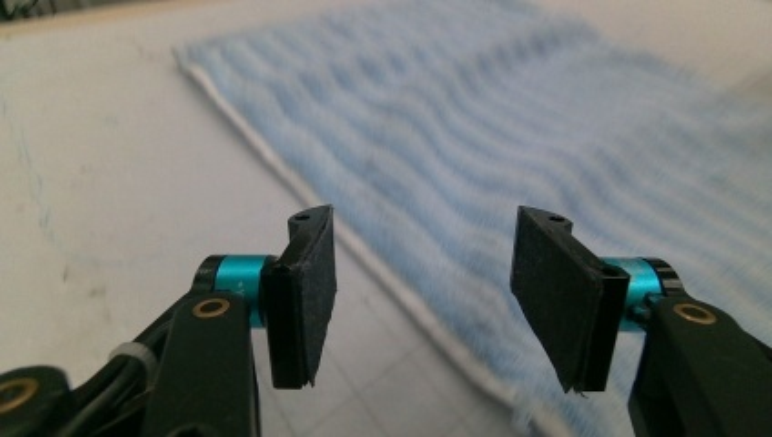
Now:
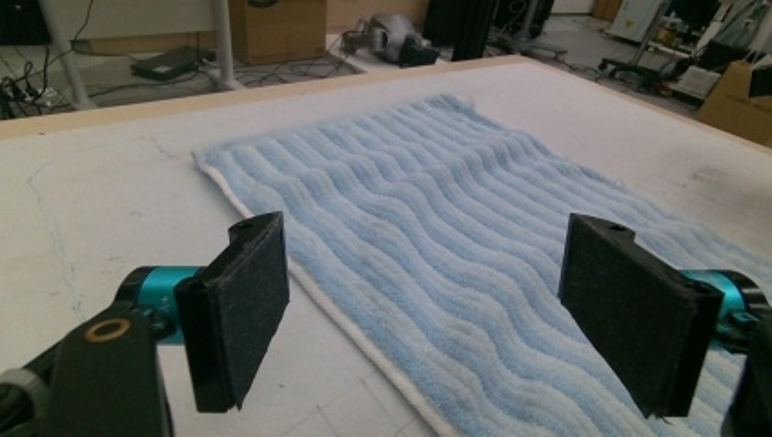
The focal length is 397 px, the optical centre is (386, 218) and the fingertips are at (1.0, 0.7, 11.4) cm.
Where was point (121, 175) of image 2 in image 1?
[95, 80]
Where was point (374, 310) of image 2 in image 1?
[380, 218]
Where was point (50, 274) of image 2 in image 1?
[15, 187]
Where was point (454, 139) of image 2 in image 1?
[483, 24]
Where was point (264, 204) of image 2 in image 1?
[255, 106]
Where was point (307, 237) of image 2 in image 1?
[304, 139]
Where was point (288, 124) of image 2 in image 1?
[286, 14]
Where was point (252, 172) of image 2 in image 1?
[242, 69]
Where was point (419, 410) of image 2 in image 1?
[430, 333]
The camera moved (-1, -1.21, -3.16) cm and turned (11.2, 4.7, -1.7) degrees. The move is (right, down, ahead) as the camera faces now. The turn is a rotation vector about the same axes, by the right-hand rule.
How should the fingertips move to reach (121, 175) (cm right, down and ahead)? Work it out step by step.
In image 1: (95, 80)
Lens distortion: small
Corrected for the turn = (95, 80) rotated by (-11.2, -4.7, 1.7) degrees = (62, 147)
Parallax in x = 62 - 121 = -59 px
Pixels from centre = 62 - 386 = -324 px
Depth = (focal length * move right - pixels from centre * move ahead) / parallax = (397 * (-1) - (-324) * (-3.16)) / (-59) = (-397 - 1023.84) / (-59) = -1420.84 / (-59) = 24.1 cm
Right of the camera ≈ -16.3 cm
Down from the camera ≈ -2.6 cm
Offset = (right, down, depth) - fingertips = (-16.3, -2.6, 24.1) - (1.0, 0.7, 11.4) = (-17.3, -3.3, 12.7) cm
Is that point where the fingertips would close? no
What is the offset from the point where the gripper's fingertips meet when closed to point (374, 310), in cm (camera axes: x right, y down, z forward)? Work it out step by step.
In image 1: (380, 218)
Lens distortion: small
Corrected for the turn = (380, 218) rotated by (-11.2, -4.7, 1.7) degrees = (346, 296)
Parallax in x = 346 - 374 = -28 px
Pixels from centre = 346 - 386 = -40 px
Depth = (focal length * move right - pixels from centre * move ahead) / parallax = (397 * (-1) - (-40) * (-3.16)) / (-28) = (-397 - 126.4) / (-28) = -523.4 / (-28) = 18.7 cm
Right of the camera = (x - centre x) * depth / focal length = (374 - 386) * 18.7 / 397 = -0.6 cm
Down from the camera = (y - centre y) * depth / focal length = (310 - 218) * 18.7 / 397 = 4.3 cm
Offset = (right, down, depth) - fingertips = (-0.6, 4.3, 18.7) - (1.0, 0.7, 11.4) = (-1.6, 3.6, 7.3) cm
Is that point where the fingertips would close? no
